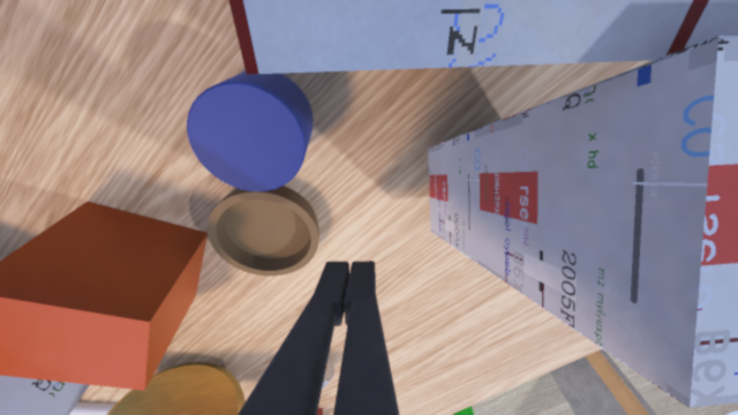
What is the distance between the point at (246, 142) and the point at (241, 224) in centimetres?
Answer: Roughly 6.3 cm.
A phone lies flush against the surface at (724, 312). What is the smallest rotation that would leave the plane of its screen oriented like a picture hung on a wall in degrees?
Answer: Roughly 63 deg.
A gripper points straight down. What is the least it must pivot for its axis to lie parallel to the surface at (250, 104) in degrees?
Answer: Roughly 90 deg.
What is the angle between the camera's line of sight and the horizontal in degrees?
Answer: Roughly 57 deg.
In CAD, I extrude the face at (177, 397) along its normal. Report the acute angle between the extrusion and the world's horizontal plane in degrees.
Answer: Roughly 0 deg.
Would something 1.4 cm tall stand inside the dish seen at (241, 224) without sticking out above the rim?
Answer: No.
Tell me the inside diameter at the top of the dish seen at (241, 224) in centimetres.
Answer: Roughly 4.4 cm.
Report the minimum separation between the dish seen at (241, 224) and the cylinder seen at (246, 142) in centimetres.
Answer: Roughly 1.1 cm.
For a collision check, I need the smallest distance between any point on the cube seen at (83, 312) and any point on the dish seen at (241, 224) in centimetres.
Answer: Roughly 0.7 cm.
